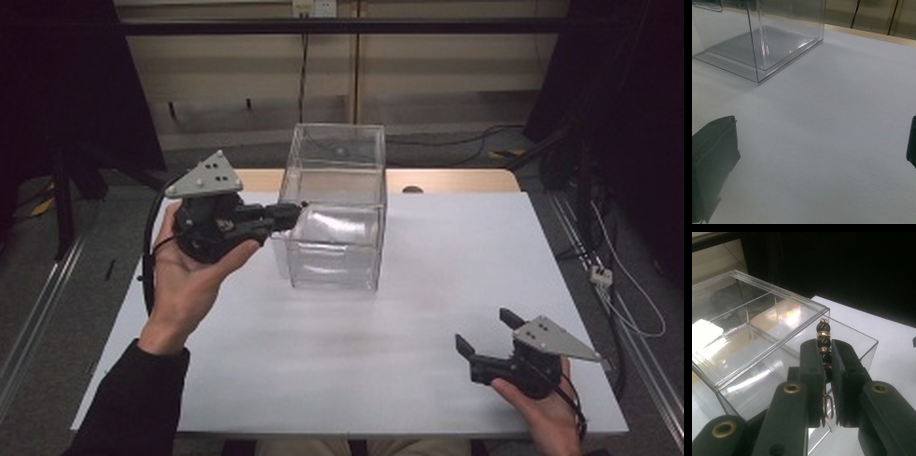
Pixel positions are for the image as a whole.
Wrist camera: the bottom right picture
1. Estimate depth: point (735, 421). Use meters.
0.060 m.
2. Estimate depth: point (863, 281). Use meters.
1.011 m.
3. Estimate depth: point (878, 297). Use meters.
0.999 m.
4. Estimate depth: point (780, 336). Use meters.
0.211 m.
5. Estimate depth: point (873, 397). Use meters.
0.066 m.
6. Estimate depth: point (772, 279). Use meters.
1.477 m.
